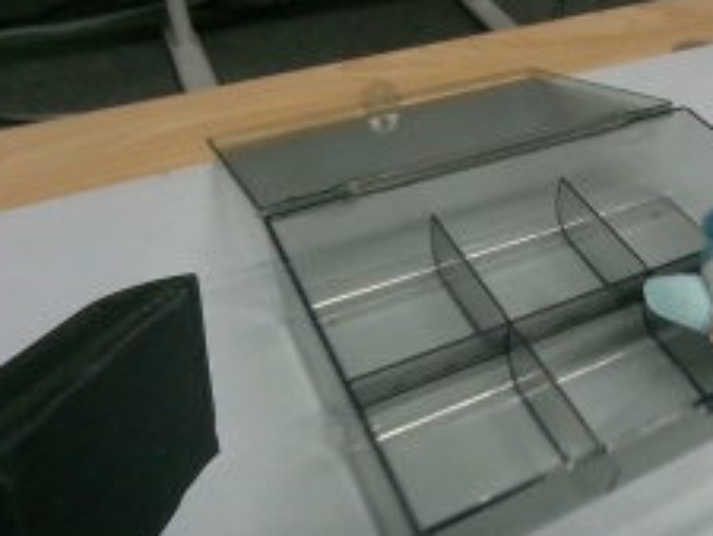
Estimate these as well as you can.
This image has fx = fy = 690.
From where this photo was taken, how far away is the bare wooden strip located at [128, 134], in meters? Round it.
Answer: Close to 0.39 meters.
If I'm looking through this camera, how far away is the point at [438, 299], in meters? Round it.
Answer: Approximately 0.26 meters.
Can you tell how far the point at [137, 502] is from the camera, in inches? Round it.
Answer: Depth: 3 inches.
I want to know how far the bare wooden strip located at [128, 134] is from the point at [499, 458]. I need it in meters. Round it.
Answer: It comes to 0.27 meters.
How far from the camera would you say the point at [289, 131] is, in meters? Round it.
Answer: Approximately 0.36 meters.
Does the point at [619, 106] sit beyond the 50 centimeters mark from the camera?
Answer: No
